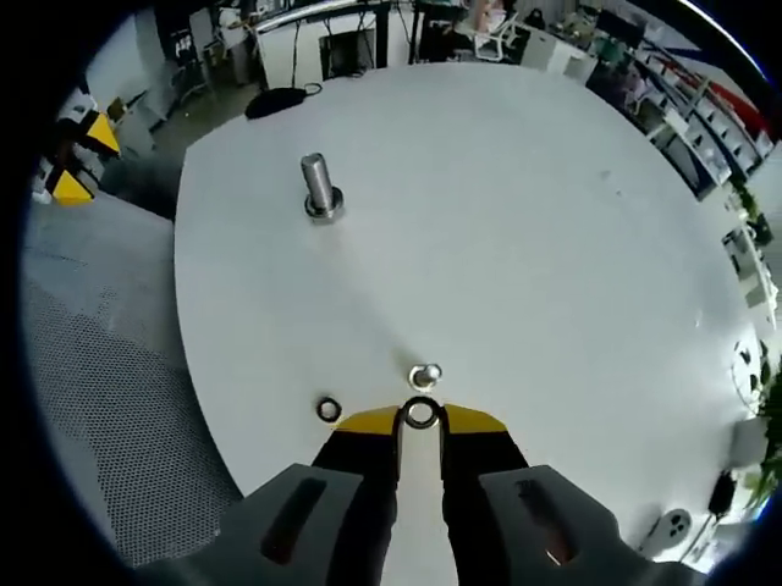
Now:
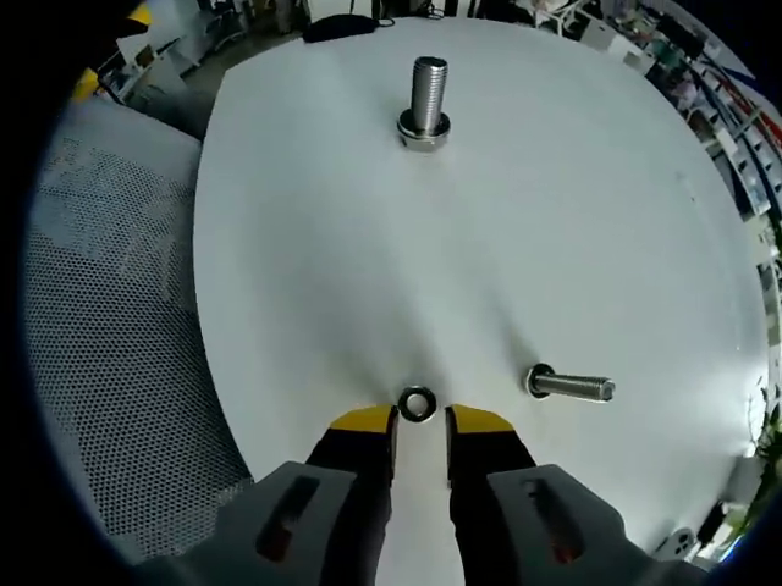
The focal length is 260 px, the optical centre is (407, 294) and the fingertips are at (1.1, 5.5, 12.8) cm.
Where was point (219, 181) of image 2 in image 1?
[194, 250]
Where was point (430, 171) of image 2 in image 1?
[334, 237]
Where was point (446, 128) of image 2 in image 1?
[340, 200]
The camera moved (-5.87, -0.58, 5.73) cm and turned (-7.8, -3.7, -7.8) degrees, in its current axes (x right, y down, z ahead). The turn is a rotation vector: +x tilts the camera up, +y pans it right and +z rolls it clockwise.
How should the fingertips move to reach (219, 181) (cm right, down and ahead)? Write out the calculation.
In image 1: (194, 250)
Lens distortion: too large to triangulate
Estimated depth: about 15.4 cm
Right of the camera: about -15.3 cm
Down from the camera: about -9.2 cm
Offset = (right, down, depth) - fingertips = (-15.3, -9.2, 15.4) - (1.1, 5.5, 12.8) = (-16.4, -14.7, 2.6) cm
Is that point where the fingertips would close? no
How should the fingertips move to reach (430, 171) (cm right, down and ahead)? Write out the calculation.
In image 1: (334, 237)
Lens distortion: too large to triangulate
Estimated depth: about 15.6 cm
Right of the camera: about 1.5 cm
Down from the camera: about -8.1 cm
Offset = (right, down, depth) - fingertips = (1.5, -8.1, 15.6) - (1.1, 5.5, 12.8) = (0.4, -13.6, 2.8) cm
Is that point where the fingertips would close? no
